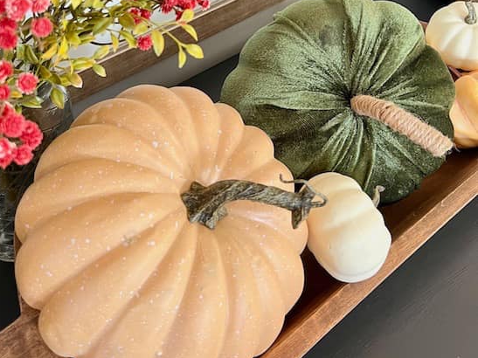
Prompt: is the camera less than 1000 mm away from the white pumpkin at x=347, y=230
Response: Yep.

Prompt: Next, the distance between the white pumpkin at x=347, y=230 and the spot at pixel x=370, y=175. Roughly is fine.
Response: Looks like 79 mm.

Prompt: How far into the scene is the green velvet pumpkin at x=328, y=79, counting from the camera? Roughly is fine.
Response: Roughly 811 mm.

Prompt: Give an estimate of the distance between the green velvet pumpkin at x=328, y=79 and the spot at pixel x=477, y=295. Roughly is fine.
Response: Best guess: 216 mm.

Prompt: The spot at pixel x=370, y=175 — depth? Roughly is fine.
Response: 791 mm.

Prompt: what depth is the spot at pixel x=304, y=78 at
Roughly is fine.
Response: 803 mm.

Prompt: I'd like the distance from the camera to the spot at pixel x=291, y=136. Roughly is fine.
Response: It's roughly 797 mm from the lens.

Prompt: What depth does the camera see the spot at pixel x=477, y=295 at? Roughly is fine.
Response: Estimated at 812 mm.

